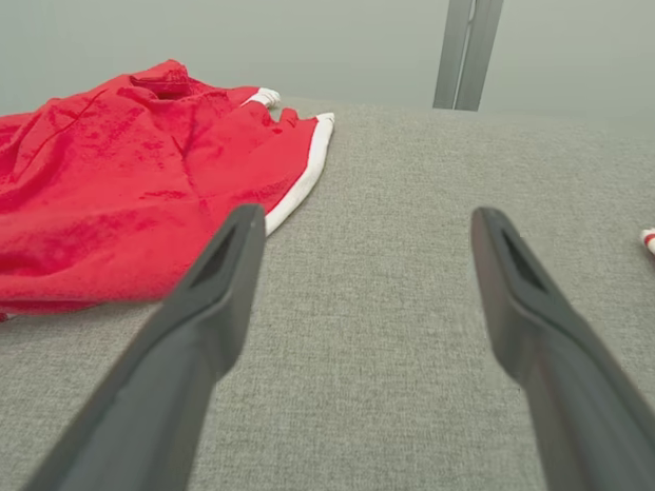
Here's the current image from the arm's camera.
Q1. camera to point x=364, y=475 distance pls
Give it in centimeters. Roughly is fine.
A1. 20 centimeters.

Q2. For this image, determine the depth of point x=209, y=291. Give it in centimeters. Roughly is fine.
A2. 8 centimeters.

Q3. Identify the one closer to the camera: point x=445, y=160 or point x=487, y=413.
A3. Point x=487, y=413.

